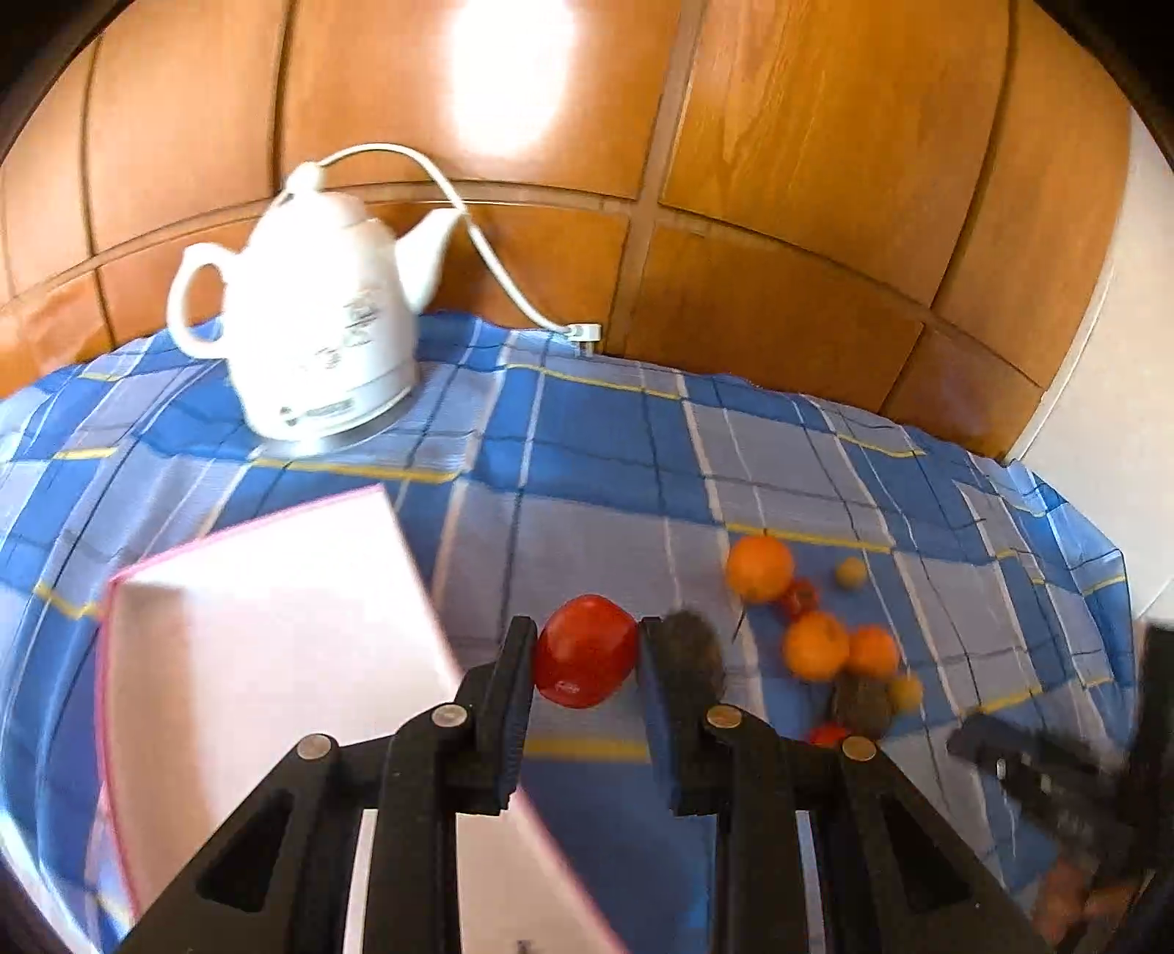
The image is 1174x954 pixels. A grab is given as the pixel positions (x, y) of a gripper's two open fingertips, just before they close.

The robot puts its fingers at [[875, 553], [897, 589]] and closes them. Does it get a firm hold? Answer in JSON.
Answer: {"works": false, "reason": "misses"}

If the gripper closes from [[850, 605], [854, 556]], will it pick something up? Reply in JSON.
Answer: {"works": true}

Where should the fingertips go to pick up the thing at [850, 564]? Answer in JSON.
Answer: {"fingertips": [[828, 556], [867, 598]]}

